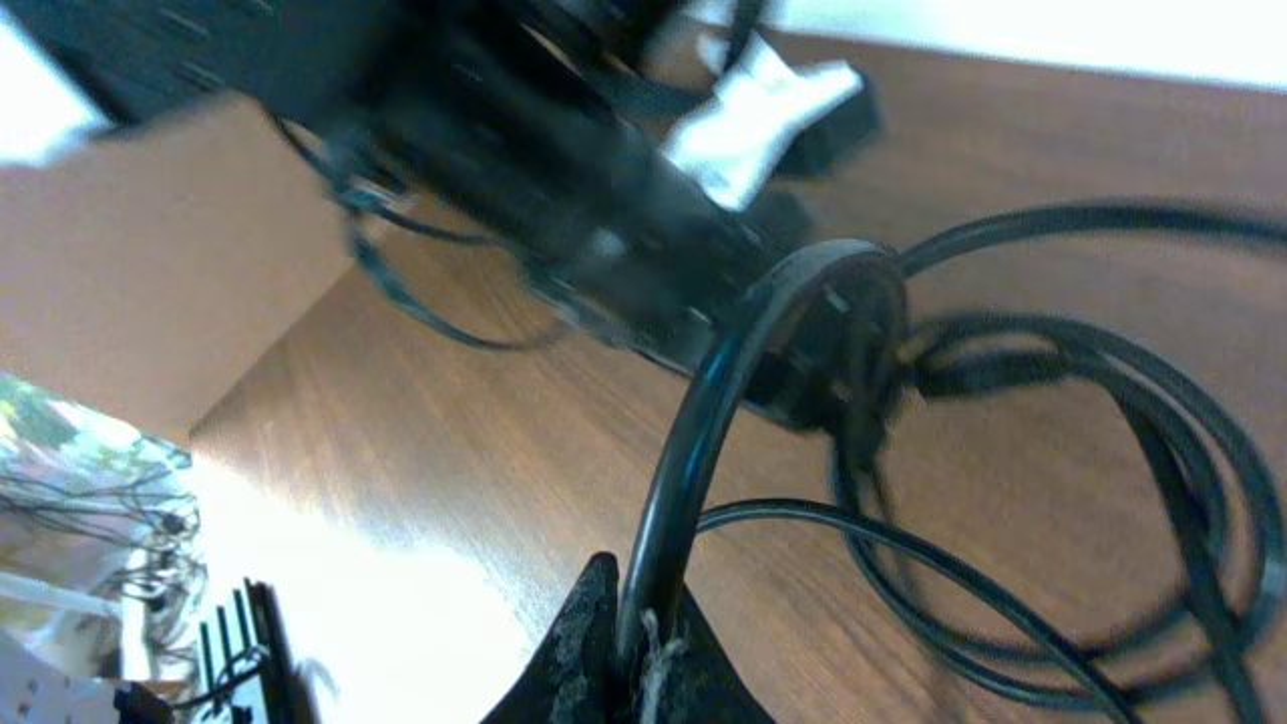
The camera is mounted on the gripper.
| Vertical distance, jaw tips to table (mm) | 282 |
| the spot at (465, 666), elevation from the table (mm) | 0 |
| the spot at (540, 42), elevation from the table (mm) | 302 |
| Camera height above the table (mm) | 367 |
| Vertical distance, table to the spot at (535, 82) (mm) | 299 |
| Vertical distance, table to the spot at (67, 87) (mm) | 359 |
